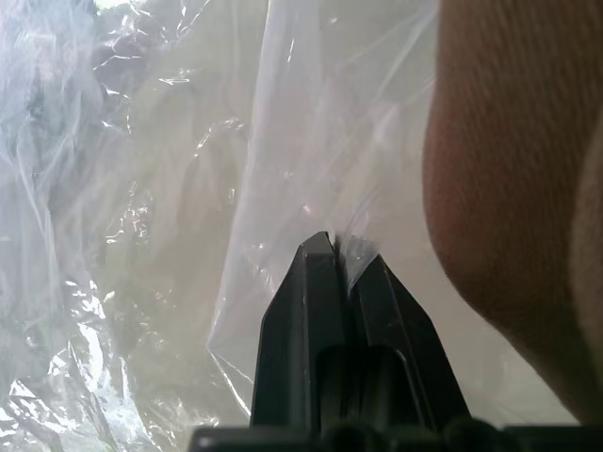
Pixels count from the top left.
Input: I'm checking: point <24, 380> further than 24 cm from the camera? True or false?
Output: False
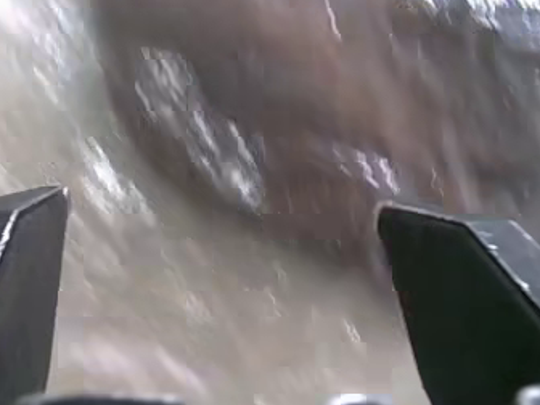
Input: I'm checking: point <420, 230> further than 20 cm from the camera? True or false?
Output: False
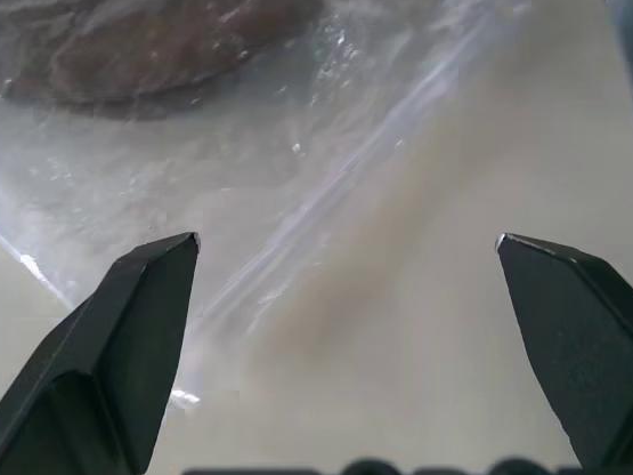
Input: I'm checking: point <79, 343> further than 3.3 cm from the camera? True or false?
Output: True
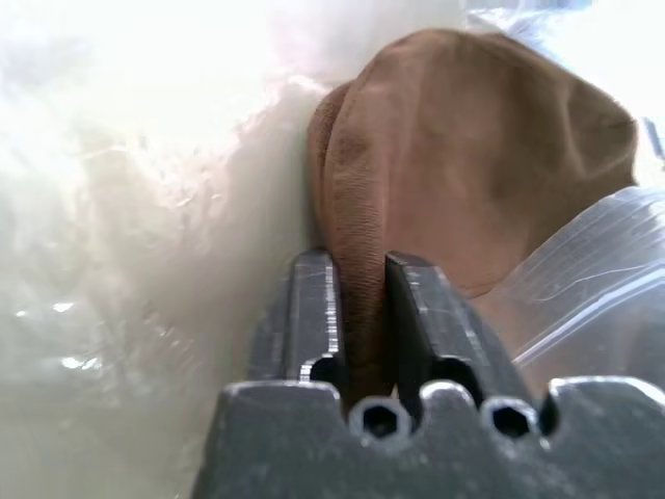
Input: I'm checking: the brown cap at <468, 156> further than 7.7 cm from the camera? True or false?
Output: True
